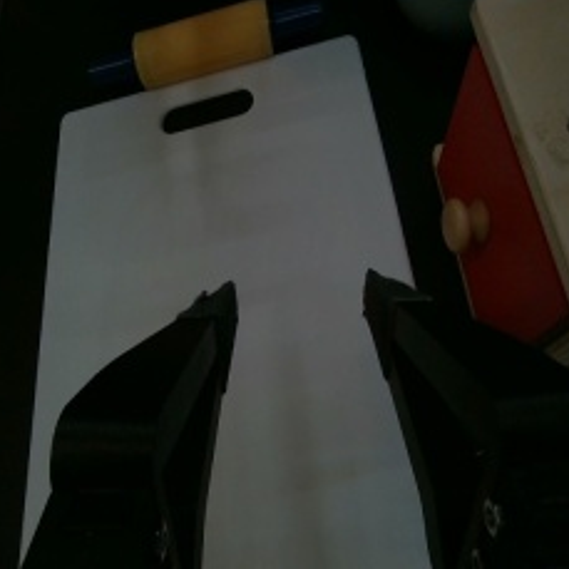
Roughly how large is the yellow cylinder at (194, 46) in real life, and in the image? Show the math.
Real size ≈ 10.8 cm
Opposite edges: (135, 63), (267, 26)
Size in the image = sqrt((267 - 135)^2 + (63 - 26)^2) = 137 px
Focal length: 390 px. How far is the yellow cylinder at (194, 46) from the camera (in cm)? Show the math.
Depth = focal length * real size / size in the image = 390 * 10.8 / 137 = 30.7 cm
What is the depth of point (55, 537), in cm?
6.6
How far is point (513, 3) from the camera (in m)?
0.188
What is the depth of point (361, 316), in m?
0.253
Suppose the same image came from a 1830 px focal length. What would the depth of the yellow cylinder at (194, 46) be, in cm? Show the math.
Depth = focal length * real size / size in the image = 1830 * 10.8 / 137 = 144.3 cm
